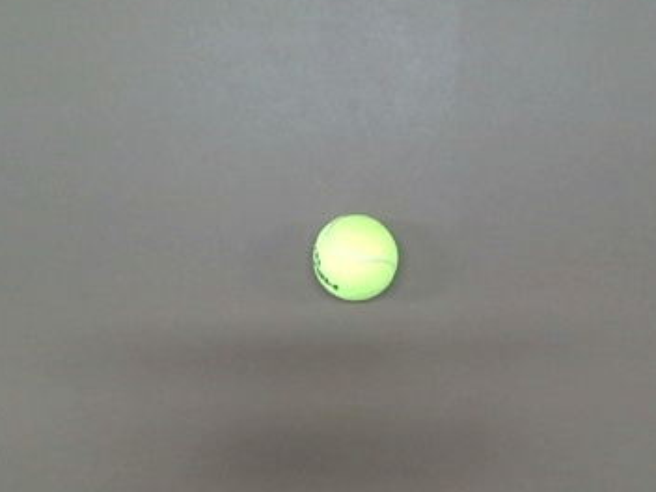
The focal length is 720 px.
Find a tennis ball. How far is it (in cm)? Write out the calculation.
Pixel: (356, 256)
Edges: (355, 215), (355, 300)
Size in pixels = 300 - 215 = 85 px
Physical size ≈ 6.5 cm
Depth = focal length * physical size / size in pixels = 720 * 6.5 / 85 = 55.1 cm
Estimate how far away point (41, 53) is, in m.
0.551
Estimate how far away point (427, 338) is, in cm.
60.3
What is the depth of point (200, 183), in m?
0.574
